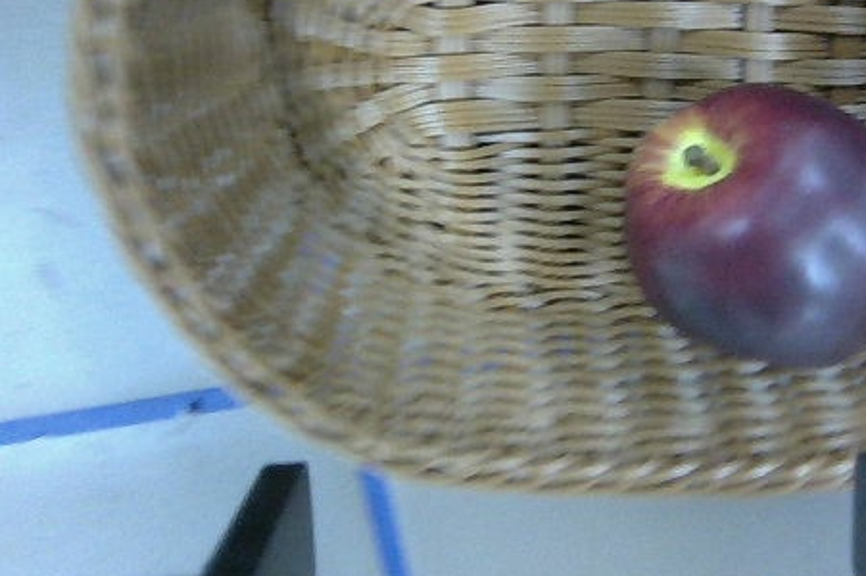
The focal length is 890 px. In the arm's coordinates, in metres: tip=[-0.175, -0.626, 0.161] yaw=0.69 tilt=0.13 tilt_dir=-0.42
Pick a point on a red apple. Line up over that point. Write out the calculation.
Red apple: pixel (772, 223)
Spot straight below the gripper: (525, 241)
Offset right in the picture ≈ 0.063 m
Offset up in the picture ≈ 0.022 m
Picture right, in the arm's axes = (cos(yaw), sin(yaw)) = (cos(0.69), sin(0.69)) = (0.771, 0.637)
Picture up, in the arm's axes = (-sin(yaw), cos(yaw)) = (-0.637, 0.771)
Move = offset right * picture right + offset up * picture up = 0.063 * (0.771, 0.637) + 0.022 * (-0.637, 0.771) = (0.035, 0.057) m
New position = tip + move = (-0.175, -0.626) + (0.035, 0.057) = (-0.140, -0.569) m
Distance to move = sqrt(0.035^2 + 0.057^2) = 0.067 m
Already lined up (within 0.02 m)? 0.067 >= 0.02, so no
